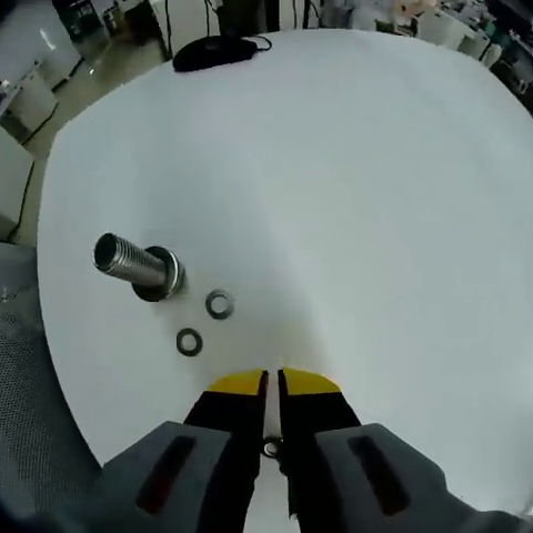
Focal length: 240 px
If a finger tracing straight across the picture must touch the threaded stud at 127,263 before the silver washer at 219,304, does it start from the left or right? Format: JSON
=> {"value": "left"}
Looking through the back of a transparency of this image, is the threaded stud at 127,263 on the right or left of the silver washer at 219,304? Format: JSON
=> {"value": "right"}
If pixel size alone were used to judge real size, would that method underestimate or overestimate the threaded stud at 127,263 relative to the silver washer at 219,304? Format: JSON
=> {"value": "overestimate"}
Would a line sliding down from the top of the photo reach the dark washer at 273,449 before the silver washer at 219,304? Format: JSON
=> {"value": "no"}
Scanning the photo from left to right, which object comes up first: the dark washer at 273,449 or the black washer at 188,341? Format: JSON
=> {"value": "the black washer"}
If the dark washer at 273,449 tows the black washer at 188,341 behind it, which way is the pair heading in the image, left or right? Format: JSON
=> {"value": "right"}
